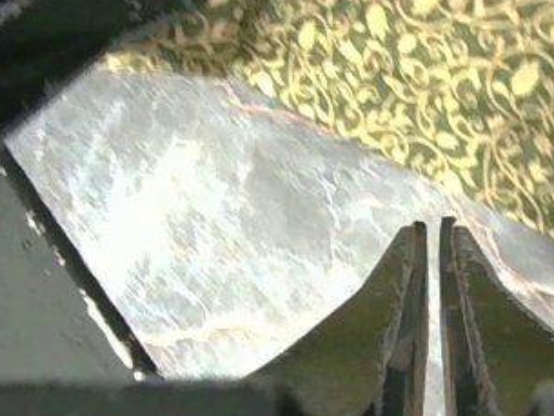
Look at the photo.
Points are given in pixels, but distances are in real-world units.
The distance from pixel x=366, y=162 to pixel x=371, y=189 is 7mm.
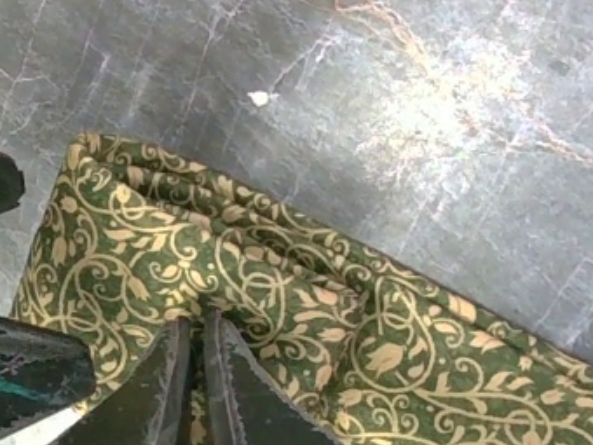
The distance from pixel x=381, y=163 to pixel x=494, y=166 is 23mm.
